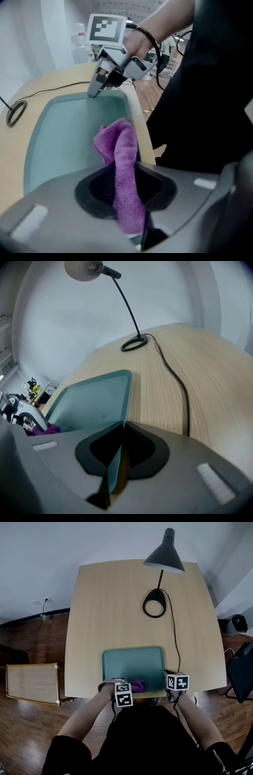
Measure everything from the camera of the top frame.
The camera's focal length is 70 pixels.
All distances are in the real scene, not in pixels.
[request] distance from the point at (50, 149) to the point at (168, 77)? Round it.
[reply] 3.33 m
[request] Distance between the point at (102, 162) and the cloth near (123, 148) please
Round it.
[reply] 0.04 m
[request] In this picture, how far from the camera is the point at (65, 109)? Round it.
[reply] 0.15 m
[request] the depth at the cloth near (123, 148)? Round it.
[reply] 0.11 m
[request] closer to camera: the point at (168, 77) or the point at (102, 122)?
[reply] the point at (102, 122)
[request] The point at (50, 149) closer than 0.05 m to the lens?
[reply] no
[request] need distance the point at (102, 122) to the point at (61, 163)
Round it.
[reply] 0.11 m
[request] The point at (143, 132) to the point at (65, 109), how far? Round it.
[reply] 0.20 m
